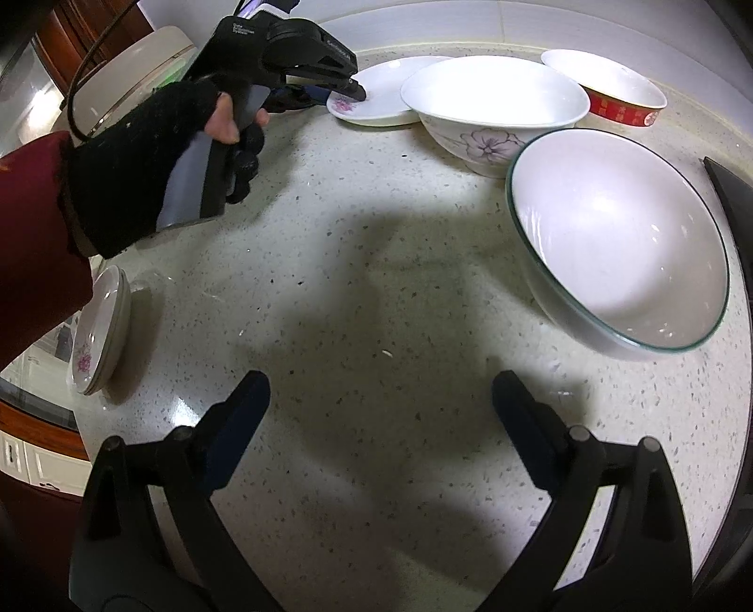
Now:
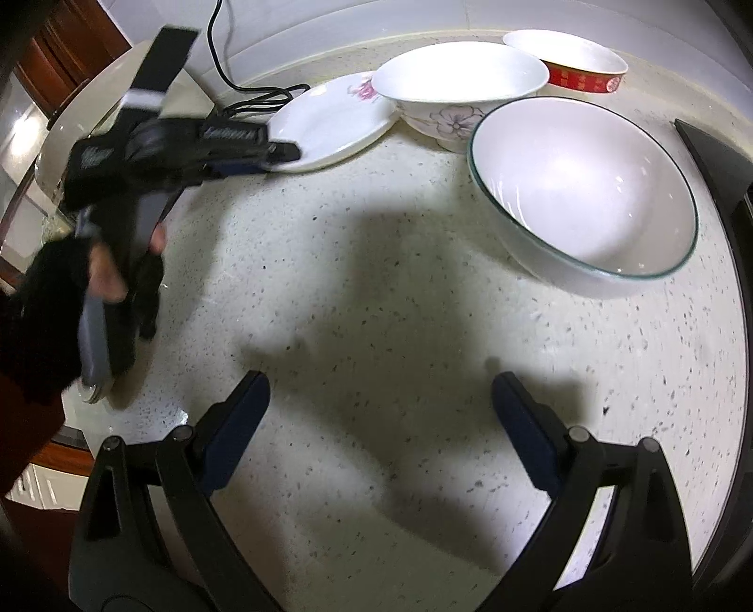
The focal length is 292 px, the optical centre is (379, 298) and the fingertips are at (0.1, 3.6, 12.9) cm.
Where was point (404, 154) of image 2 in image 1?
[429, 172]
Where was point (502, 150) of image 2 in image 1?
[539, 184]
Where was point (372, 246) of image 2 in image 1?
[389, 270]
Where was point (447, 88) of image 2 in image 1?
[482, 108]
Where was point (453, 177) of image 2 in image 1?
[480, 204]
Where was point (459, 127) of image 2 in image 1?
[490, 152]
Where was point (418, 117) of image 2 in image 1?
[448, 136]
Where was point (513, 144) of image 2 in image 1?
[551, 180]
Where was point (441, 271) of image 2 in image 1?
[461, 308]
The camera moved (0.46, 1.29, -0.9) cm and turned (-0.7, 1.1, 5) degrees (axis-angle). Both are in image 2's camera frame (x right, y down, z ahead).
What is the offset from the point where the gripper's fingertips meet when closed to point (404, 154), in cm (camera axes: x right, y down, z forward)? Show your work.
In image 1: (429, 172)
Lens distortion: too large to triangulate
Estimated depth ≈ 18.0 cm
Right of the camera ≈ 1.7 cm
Down from the camera ≈ -9.8 cm
From the fingertips = (right, down, depth) - fingertips = (1.7, -9.8, 18.0) - (0.1, 3.6, 12.9) = (1.6, -13.4, 5.1) cm
Between the fingers? no
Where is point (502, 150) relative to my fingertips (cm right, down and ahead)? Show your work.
In image 1: (539, 184)
Lens distortion: too large to triangulate
Estimated depth ≈ 11.0 cm
Right of the camera ≈ 5.5 cm
Down from the camera ≈ -6.6 cm
From the fingertips = (right, down, depth) - fingertips = (5.5, -6.6, 11.0) - (0.1, 3.6, 12.9) = (5.4, -10.2, -1.9) cm
Between the fingers? no
